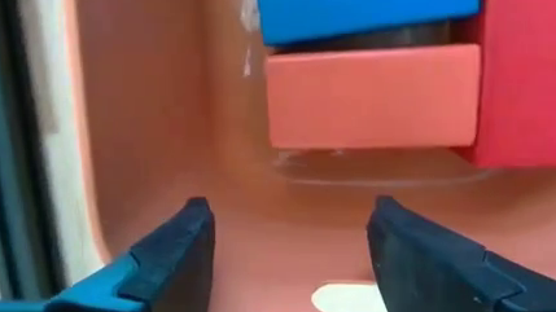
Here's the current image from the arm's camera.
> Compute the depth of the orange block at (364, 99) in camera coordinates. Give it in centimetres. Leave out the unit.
11.7
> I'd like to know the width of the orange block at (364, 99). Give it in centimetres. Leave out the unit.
2.7
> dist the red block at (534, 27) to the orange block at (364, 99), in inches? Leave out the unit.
1.8
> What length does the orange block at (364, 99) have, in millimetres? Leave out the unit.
57
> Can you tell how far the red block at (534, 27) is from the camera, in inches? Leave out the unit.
4.3
